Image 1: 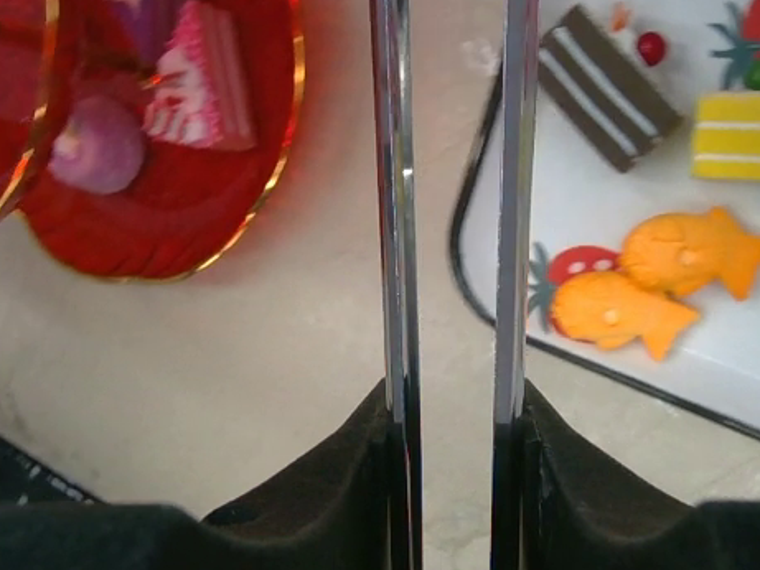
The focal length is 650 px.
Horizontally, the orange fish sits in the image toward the right.
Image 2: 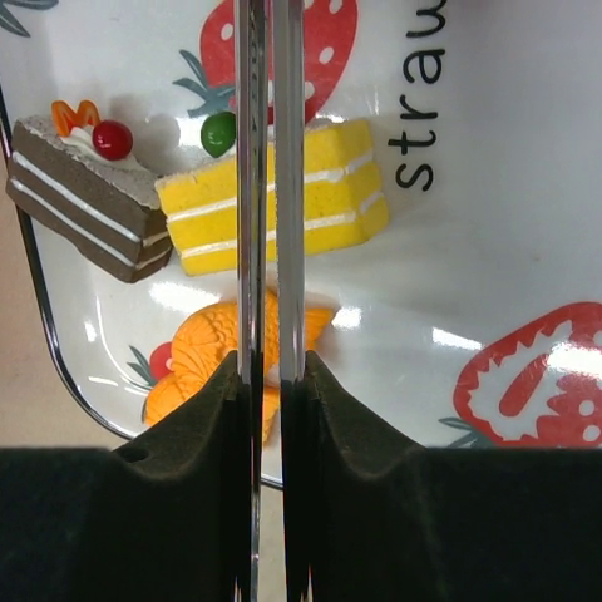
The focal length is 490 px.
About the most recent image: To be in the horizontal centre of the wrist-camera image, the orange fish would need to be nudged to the right.
